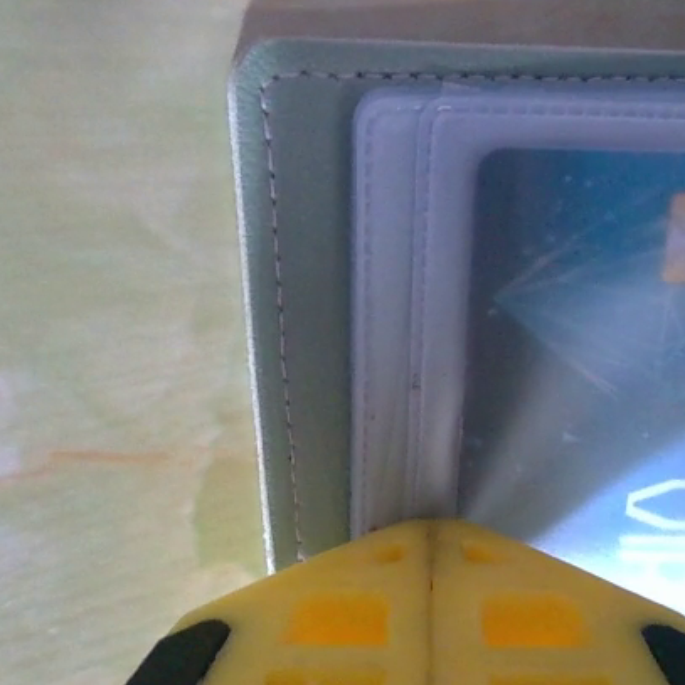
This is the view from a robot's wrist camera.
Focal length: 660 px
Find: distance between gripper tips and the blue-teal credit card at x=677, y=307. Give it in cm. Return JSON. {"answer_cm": 4.5}
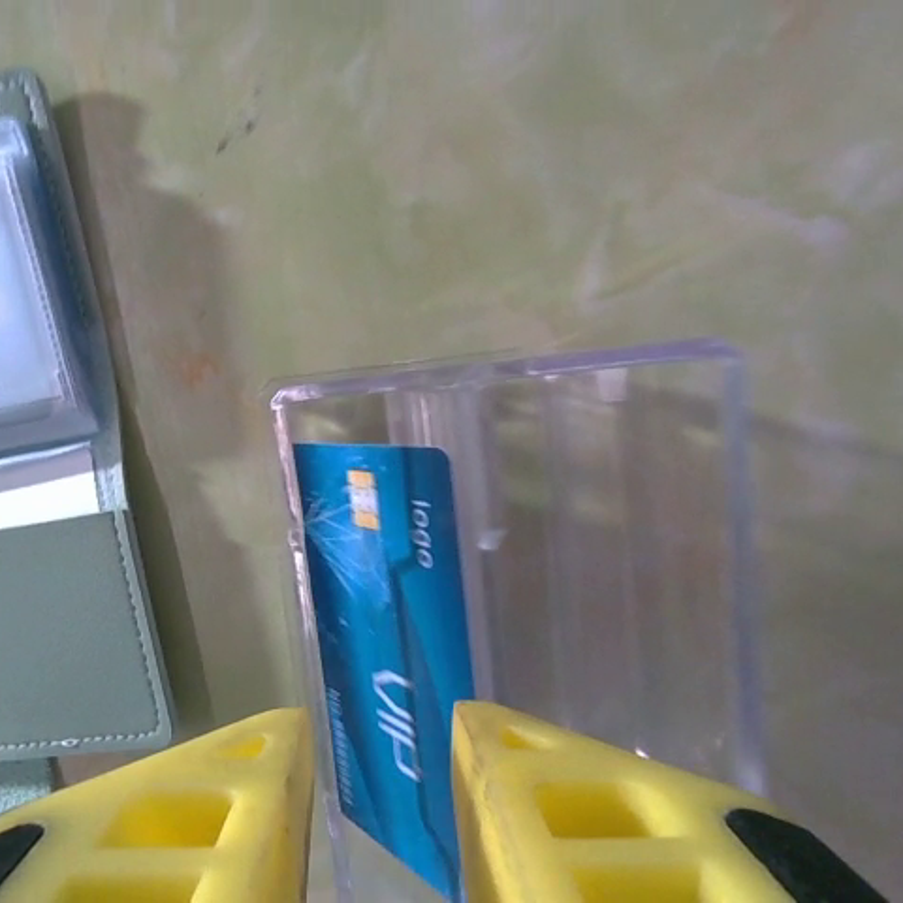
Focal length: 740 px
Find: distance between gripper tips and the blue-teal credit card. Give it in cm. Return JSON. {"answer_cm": 4.7}
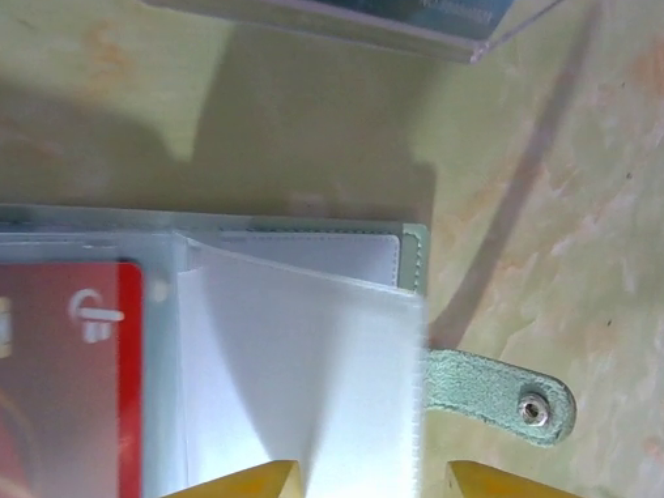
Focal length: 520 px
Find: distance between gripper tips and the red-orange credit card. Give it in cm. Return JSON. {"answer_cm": 6.3}
